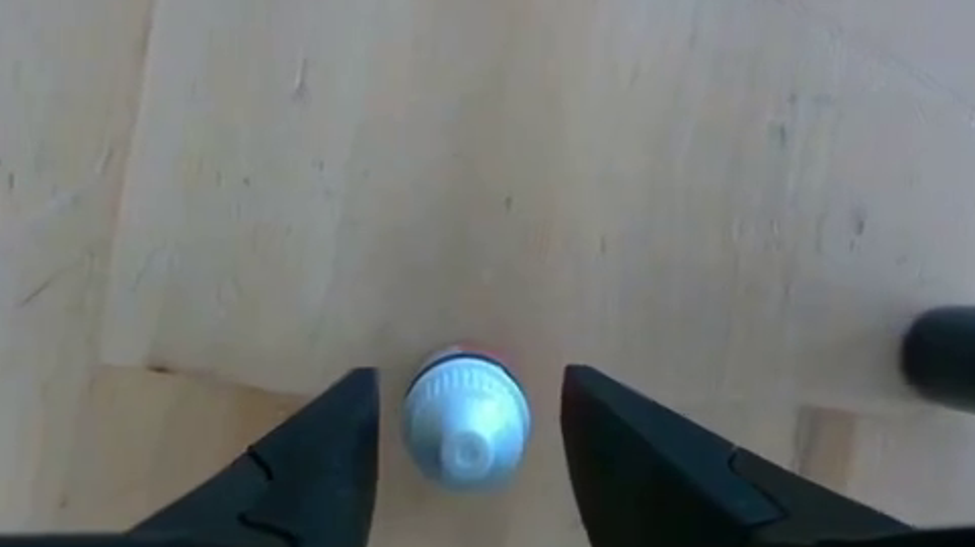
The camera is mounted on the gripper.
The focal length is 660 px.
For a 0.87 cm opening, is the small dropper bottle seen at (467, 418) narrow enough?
Nope.
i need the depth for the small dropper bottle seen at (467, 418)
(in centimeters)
9.7
